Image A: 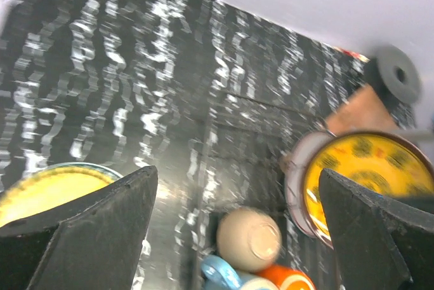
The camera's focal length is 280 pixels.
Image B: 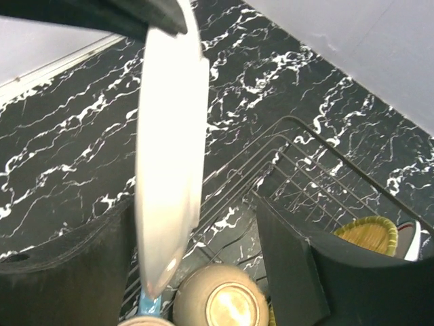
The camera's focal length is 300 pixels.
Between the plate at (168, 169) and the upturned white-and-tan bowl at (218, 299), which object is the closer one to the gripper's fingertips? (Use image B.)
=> plate
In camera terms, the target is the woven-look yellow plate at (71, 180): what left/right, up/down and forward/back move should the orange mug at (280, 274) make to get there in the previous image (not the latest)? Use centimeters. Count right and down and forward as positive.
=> (-32.0, -15.8, -3.5)
